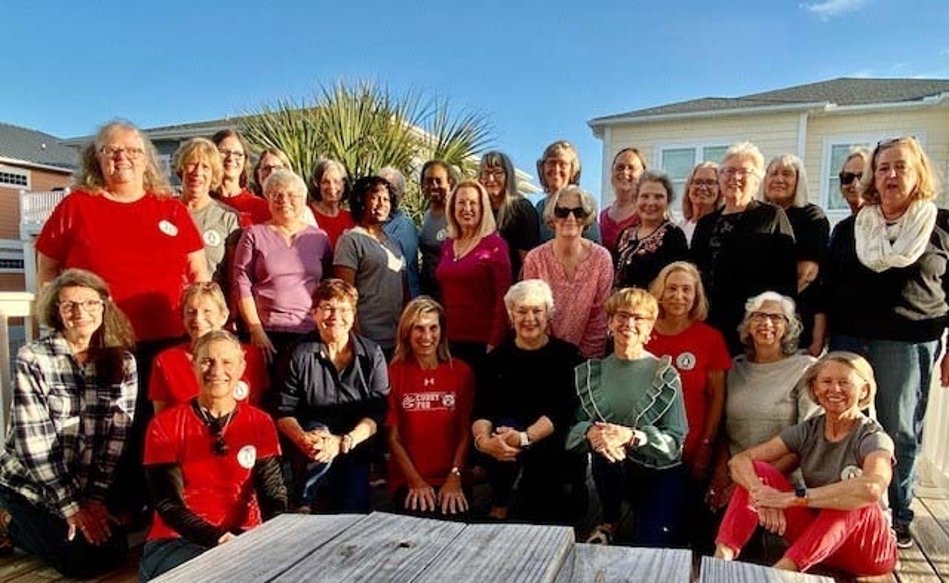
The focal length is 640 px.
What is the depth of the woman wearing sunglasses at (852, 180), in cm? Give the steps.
Edges: (860, 148), (851, 214)
True span ≈ 37.1 cm
Span in the image = √((860 − 851)² + (214 − 148)²) = 67 px
Depth = focal length × true span / span in the image = 640 × 37.1 / 67 = 354.4 cm
